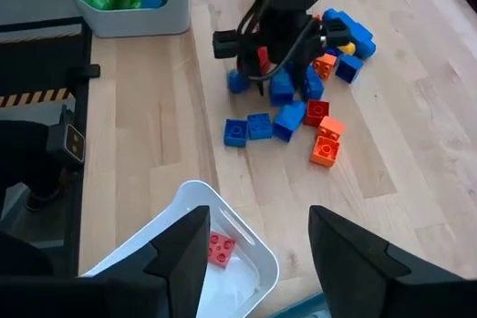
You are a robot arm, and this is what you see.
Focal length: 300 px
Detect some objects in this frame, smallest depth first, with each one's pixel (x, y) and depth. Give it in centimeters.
red toy brick: [221, 247], 35.0 cm
orange toy brick: [325, 152], 40.0 cm
orange toy brick: [329, 128], 40.7 cm
blue toy brick: [290, 117], 42.1 cm
blue toy brick: [235, 131], 42.4 cm
blue toy brick: [259, 125], 42.6 cm
red toy brick: [316, 110], 43.6 cm
gray plastic bin: [173, 16], 50.0 cm

